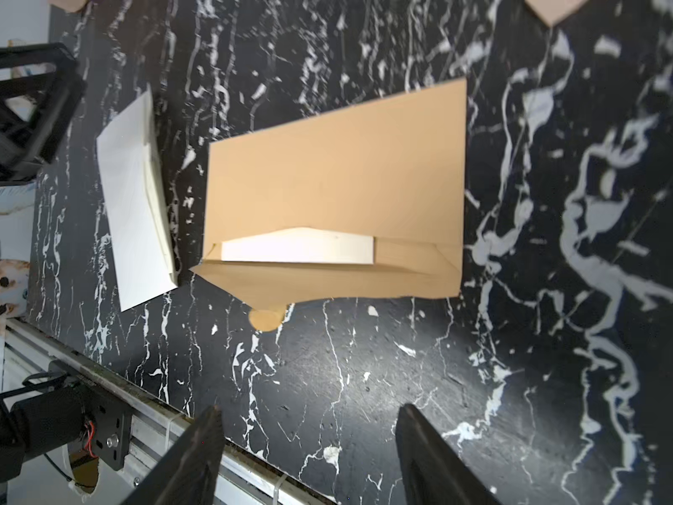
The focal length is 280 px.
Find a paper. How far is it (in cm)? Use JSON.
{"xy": [127, 144], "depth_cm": 33.4}
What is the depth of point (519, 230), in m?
0.156
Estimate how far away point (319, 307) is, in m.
0.215
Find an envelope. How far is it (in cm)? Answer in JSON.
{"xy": [360, 169], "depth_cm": 20.2}
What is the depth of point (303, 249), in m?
0.223
